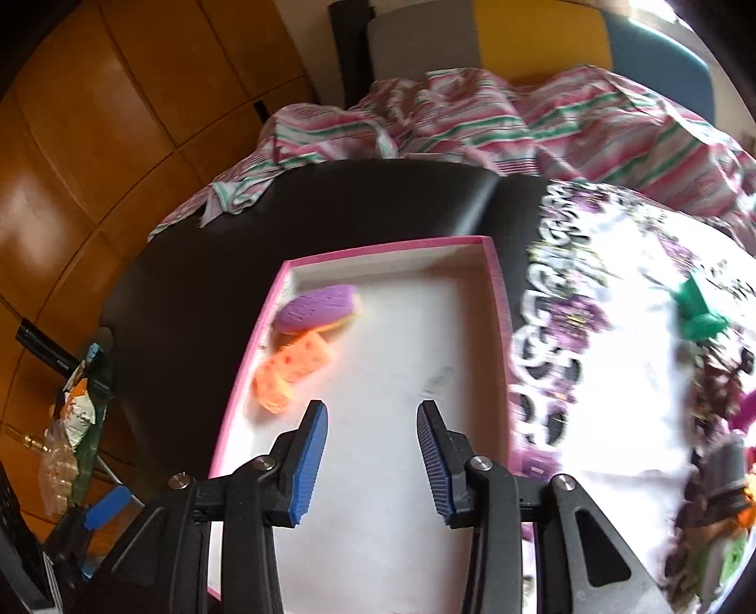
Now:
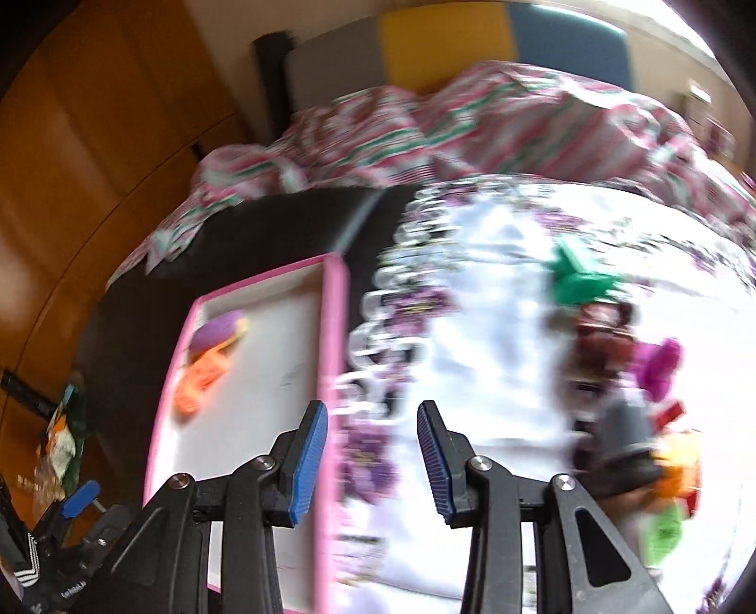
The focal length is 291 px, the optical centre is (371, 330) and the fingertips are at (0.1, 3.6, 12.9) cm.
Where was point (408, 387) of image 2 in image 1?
[572, 409]
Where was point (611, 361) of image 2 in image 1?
[729, 403]
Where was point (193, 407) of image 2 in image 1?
[280, 405]
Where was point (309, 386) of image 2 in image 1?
[465, 397]
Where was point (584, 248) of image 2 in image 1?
[704, 286]
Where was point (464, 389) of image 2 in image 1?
[618, 416]
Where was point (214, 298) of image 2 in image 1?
[310, 265]
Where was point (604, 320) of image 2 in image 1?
[727, 364]
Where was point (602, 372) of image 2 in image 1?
[720, 412]
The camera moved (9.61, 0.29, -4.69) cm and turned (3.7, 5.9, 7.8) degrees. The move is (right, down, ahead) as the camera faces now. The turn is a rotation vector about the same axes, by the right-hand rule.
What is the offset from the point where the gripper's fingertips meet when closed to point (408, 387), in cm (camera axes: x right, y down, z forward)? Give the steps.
Match in image 1: (572, 409)
Lens distortion: too large to triangulate
Depth by eye ≈ 21.1 cm
Right of the camera = (x − centre x) × depth / focal length = (408 − 371) × 21.1 / 291 = 2.7 cm
Down from the camera = (y − centre y) × depth / focal length = (387 − 330) × 21.1 / 291 = 4.1 cm
Offset = (right, down, depth) − fingertips = (2.7, 4.1, 21.1) − (0.1, 3.6, 12.9) = (2.6, 0.5, 8.2) cm
Between the fingers? no
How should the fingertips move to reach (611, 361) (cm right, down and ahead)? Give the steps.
Match in image 1: (729, 403)
Lens distortion: too large to triangulate
Depth by eye ≈ 15.1 cm
Right of the camera ≈ 16.7 cm
Down from the camera ≈ 2.2 cm
Offset = (right, down, depth) − fingertips = (16.7, 2.2, 15.1) − (0.1, 3.6, 12.9) = (16.6, -1.4, 2.2) cm
Between the fingers? no
